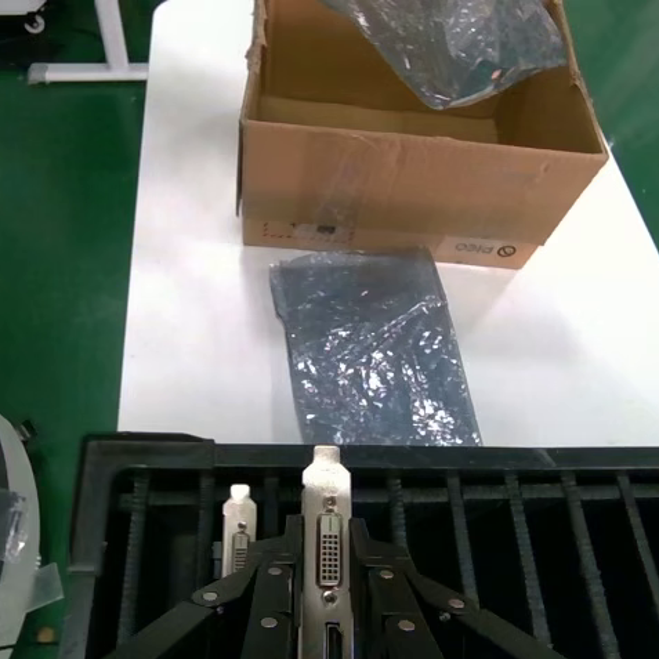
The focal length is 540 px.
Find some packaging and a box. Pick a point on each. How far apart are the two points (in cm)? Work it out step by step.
Packaging: pixel (377, 373), depth ≈ 50.1 cm
Box: pixel (350, 165), depth ≈ 46.6 cm
Gap across the image ≈ 18.4 cm
Depth gap = 50.1 - 46.6 = 3.5 cm
Distance = sqrt(gap across the image^2 + depth gap^2) = sqrt(18.4^2 + 3.5^2) = 18.7 cm
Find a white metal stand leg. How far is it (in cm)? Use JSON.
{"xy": [116, 69], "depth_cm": 162.4}
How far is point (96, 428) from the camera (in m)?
1.13
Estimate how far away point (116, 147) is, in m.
1.52
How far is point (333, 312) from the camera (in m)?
0.53
